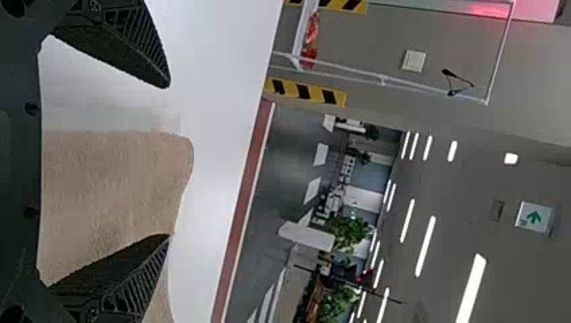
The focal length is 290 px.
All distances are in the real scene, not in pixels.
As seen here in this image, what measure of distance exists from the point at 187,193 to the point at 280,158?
11.817 feet

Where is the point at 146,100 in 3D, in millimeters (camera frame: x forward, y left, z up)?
(265, 128, 55)

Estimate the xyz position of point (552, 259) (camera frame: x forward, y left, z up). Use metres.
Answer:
(2.372, -2.191, -0.811)

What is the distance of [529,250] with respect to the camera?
2.668 metres

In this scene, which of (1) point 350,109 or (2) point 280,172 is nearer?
(1) point 350,109

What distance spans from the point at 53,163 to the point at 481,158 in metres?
5.140

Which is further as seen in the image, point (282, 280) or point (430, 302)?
point (282, 280)

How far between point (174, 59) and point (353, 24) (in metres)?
1.944

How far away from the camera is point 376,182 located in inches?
522.45

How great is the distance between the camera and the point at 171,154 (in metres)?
0.301

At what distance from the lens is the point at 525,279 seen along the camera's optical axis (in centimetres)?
261.7

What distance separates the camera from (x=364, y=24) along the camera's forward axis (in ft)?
6.362

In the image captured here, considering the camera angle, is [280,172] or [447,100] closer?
[447,100]

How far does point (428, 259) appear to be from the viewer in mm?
5455

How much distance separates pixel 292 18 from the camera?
6.698ft

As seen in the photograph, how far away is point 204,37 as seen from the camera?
323 mm

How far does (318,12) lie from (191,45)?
196.1 cm
